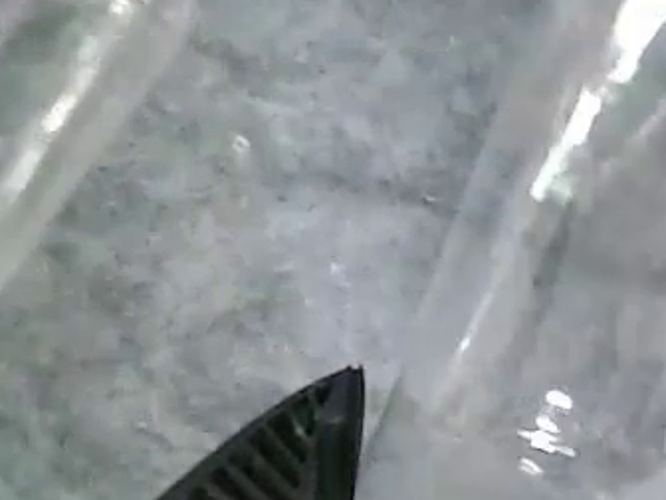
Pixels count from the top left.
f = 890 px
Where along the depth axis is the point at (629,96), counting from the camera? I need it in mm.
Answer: 124
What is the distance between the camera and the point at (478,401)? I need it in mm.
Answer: 138
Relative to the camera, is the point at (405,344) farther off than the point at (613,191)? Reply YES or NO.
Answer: YES
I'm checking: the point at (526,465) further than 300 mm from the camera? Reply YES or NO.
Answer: NO
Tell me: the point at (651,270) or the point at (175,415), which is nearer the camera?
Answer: point at (651,270)
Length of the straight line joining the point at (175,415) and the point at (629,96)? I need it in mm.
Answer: 94
